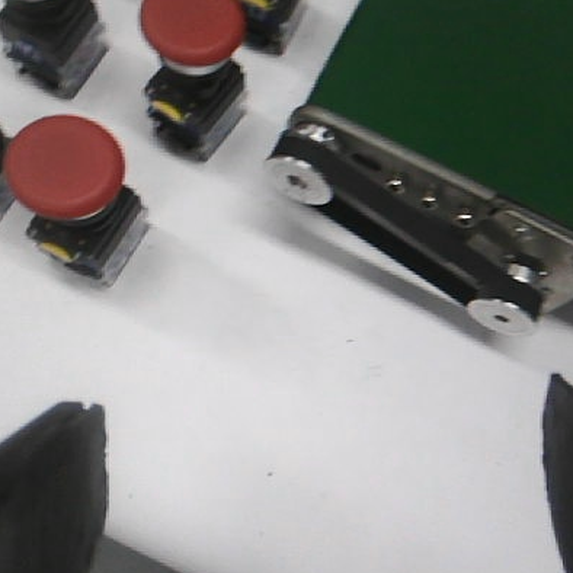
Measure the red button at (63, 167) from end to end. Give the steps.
True size ≈ 3.8 cm
Endpoints: (5, 167), (124, 167)
Apparent size = 124 - 5 = 119 px
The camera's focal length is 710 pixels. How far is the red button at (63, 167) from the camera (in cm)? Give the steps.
Distance from the camera = focal length × true size / apparent size = 710 × 3.8 / 119 = 22.7 cm
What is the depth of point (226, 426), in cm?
28.9
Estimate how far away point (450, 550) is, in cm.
28.5
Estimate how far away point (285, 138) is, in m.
0.261
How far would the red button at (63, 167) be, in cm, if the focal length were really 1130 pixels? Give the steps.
Distance from the camera = focal length × true size / apparent size = 1130 × 3.8 / 119 = 36.1 cm
